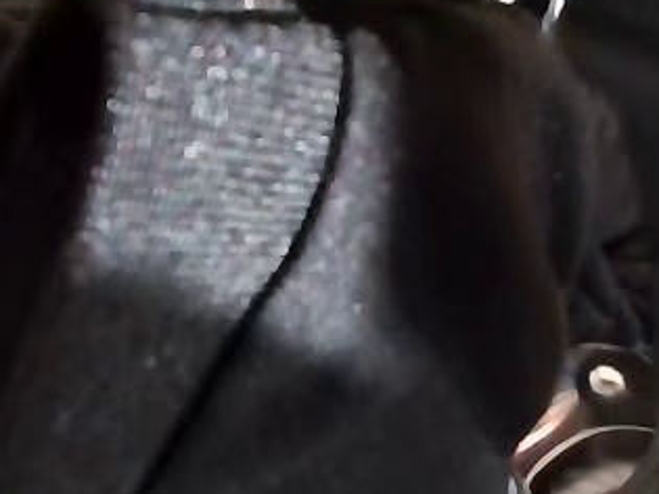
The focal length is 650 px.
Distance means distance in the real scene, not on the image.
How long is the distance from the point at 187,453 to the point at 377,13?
0.222 feet

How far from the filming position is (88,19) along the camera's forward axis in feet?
0.228

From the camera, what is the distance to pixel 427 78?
8.5cm

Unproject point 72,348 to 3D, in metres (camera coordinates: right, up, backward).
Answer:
(-0.027, -0.010, -0.068)

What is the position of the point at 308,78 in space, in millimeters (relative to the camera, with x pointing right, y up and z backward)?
(-2, 20, -75)

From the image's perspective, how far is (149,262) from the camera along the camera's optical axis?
0.231 ft

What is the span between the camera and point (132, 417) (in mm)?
69

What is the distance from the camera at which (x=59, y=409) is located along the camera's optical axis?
68mm

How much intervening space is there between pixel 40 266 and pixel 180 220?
15 millimetres

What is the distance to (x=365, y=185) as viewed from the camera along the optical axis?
0.079m

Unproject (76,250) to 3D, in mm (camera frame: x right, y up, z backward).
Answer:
(-27, 0, -69)

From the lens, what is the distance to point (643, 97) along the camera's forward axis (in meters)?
0.058

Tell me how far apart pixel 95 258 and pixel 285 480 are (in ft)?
0.106

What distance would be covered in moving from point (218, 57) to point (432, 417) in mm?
51

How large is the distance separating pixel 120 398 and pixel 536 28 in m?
0.079

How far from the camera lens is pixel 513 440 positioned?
90mm

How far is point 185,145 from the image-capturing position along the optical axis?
72mm

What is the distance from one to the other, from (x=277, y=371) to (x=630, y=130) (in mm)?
45
